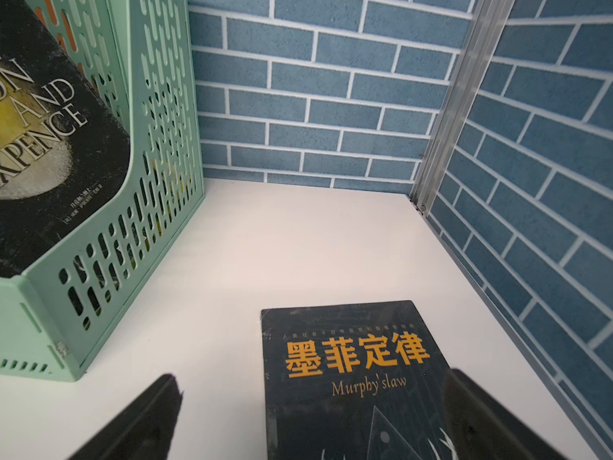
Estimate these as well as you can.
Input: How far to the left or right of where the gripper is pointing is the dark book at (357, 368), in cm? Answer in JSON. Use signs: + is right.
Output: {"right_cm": 4.1}
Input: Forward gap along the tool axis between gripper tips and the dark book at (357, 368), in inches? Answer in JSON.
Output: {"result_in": 3.2}
